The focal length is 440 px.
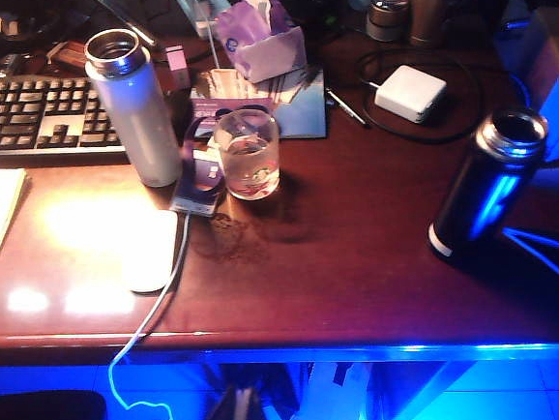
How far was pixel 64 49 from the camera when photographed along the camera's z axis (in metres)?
0.746

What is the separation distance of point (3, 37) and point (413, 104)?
24.85 inches

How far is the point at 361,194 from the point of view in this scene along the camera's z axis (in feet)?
1.912

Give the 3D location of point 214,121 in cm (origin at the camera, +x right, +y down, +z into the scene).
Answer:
(-9.7, -13.1, 65.6)

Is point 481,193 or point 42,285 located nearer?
point 481,193

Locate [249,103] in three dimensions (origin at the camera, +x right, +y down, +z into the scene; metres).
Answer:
(-0.047, -0.163, 0.676)

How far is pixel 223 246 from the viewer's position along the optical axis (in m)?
0.544

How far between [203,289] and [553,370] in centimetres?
123.9

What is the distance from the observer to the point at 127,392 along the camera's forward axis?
126.8 centimetres

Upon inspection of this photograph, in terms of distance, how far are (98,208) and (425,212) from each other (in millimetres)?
427

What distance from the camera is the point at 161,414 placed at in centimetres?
123.1

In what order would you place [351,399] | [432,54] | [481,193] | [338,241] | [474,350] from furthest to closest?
[351,399] > [432,54] > [338,241] > [474,350] > [481,193]

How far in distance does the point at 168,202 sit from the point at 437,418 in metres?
1.046

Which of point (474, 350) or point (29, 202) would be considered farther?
point (29, 202)

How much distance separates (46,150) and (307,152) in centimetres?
36.4

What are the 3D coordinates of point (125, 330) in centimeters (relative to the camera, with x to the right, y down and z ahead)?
(-17.1, 13.4, 48.8)

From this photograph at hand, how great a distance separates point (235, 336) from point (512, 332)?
0.984 feet

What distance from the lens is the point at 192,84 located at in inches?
27.64

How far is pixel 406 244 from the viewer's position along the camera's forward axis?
536 mm

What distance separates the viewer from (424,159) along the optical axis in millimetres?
613

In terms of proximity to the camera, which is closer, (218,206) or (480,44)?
(218,206)

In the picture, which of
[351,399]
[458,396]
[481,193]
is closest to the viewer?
[481,193]

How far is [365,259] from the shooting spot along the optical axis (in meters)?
0.526
